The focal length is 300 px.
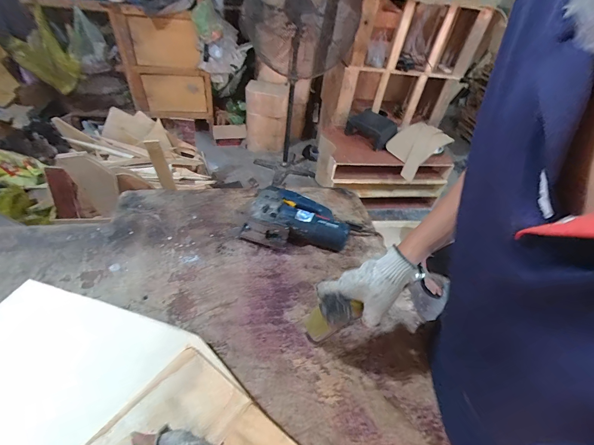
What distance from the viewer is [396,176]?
1.702m

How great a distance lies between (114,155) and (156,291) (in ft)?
4.163

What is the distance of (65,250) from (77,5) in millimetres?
1980

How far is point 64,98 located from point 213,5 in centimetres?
127.8

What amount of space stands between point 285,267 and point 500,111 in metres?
0.485

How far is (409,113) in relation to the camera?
75.90 inches

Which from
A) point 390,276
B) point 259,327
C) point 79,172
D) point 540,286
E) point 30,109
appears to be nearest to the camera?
point 540,286

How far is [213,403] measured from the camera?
16.73 inches

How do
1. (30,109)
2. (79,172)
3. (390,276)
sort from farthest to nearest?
1. (30,109)
2. (79,172)
3. (390,276)

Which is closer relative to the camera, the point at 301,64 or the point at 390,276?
the point at 390,276

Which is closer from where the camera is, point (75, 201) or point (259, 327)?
point (259, 327)

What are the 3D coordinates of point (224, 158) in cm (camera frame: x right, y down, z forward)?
(-52.8, -46.2, 214.1)

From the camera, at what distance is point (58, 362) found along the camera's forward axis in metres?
0.468

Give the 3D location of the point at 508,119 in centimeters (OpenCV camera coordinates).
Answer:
(16.5, -8.0, 23.1)

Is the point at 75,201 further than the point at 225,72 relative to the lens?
No

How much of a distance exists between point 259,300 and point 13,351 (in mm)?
394

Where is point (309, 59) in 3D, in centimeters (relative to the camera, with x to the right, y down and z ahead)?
(7.3, -97.8, 177.2)

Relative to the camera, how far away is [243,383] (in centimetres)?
47.2

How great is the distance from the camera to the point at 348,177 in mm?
1703

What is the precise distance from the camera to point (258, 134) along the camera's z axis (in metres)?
2.163

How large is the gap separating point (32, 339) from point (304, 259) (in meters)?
0.496

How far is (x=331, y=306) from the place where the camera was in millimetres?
431

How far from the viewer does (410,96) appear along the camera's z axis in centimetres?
193.5
